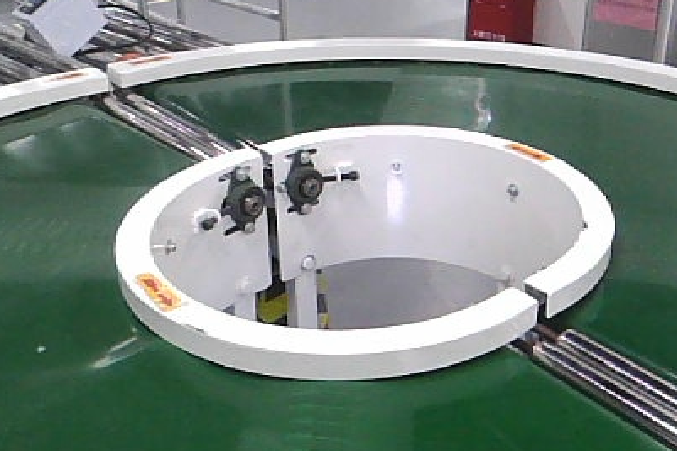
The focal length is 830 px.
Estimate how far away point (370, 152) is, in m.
1.339
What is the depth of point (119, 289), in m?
0.972
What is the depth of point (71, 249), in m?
1.079
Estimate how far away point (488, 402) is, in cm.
80.3
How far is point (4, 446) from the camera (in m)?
0.761
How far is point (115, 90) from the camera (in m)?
1.657
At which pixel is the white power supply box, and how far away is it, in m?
(63, 12), 1.995 m
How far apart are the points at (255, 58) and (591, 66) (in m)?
0.704
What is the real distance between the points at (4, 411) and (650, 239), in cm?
79.3
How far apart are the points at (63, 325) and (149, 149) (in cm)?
52.7
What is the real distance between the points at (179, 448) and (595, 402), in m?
0.395
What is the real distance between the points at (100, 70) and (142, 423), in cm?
104.6
